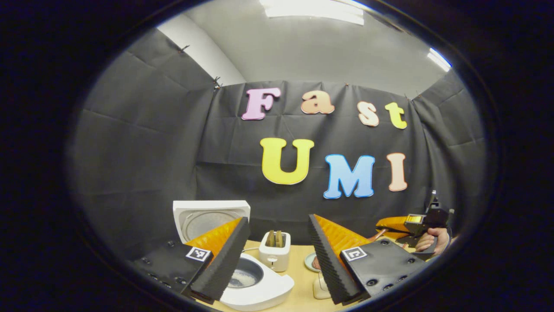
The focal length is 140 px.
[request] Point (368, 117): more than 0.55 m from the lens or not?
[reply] yep
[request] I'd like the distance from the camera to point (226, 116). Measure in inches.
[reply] 40.6 in
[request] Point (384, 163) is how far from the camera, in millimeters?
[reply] 769 mm
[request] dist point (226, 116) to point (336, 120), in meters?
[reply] 0.865 m
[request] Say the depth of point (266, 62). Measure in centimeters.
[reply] 187.9 cm
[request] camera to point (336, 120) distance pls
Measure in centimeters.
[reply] 89.6 cm
